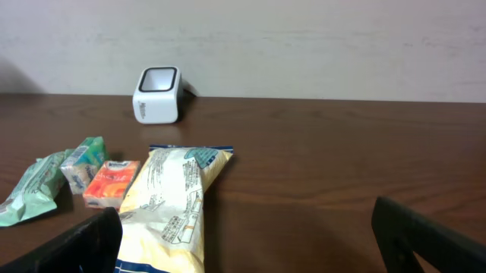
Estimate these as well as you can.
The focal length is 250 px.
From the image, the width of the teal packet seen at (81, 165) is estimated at four centimetres.
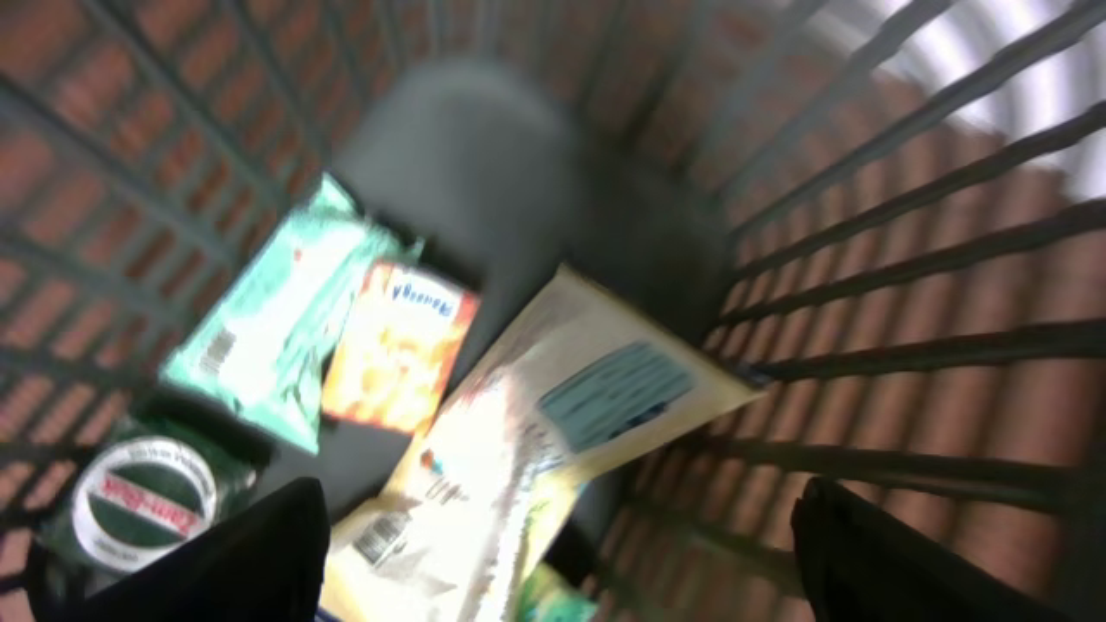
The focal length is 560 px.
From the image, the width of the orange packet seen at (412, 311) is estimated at five centimetres.
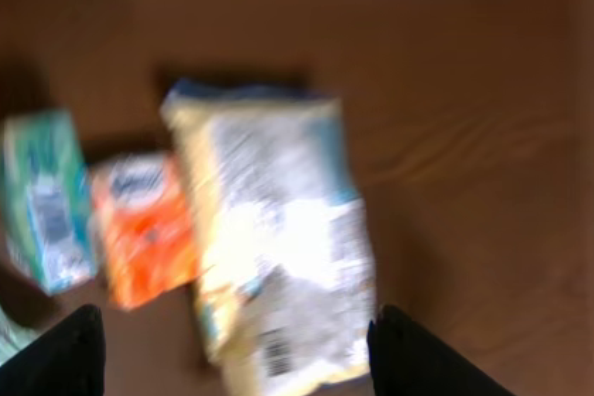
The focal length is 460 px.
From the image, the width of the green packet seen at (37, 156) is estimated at four centimetres.
